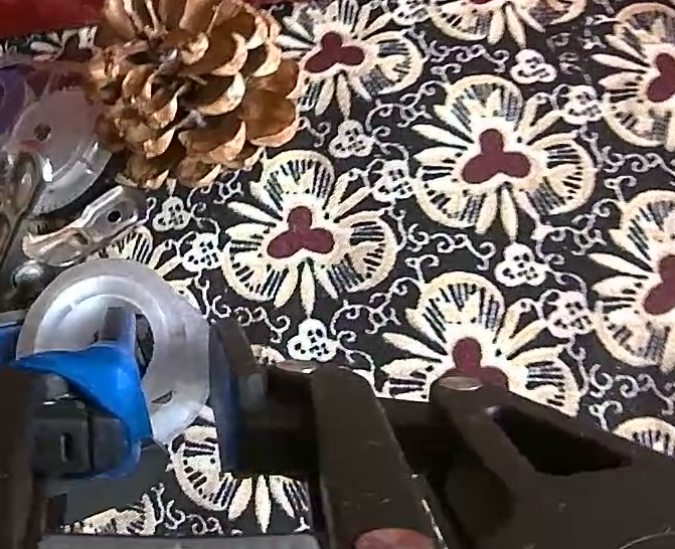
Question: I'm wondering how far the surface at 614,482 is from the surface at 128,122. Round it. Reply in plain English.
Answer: It comes to 0.13 meters.

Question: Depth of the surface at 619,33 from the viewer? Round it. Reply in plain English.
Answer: It's 0.16 meters away.

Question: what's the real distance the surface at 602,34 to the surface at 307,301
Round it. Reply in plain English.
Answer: Somewhere around 0.09 meters.

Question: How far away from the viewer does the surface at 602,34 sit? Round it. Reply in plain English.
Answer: Depth: 0.16 meters.

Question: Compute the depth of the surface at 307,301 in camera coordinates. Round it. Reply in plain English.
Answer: Looks like 0.17 meters.

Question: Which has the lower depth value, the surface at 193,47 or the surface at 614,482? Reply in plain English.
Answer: Going with the surface at 614,482.

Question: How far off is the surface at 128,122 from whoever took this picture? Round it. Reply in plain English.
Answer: About 0.16 meters from the camera.

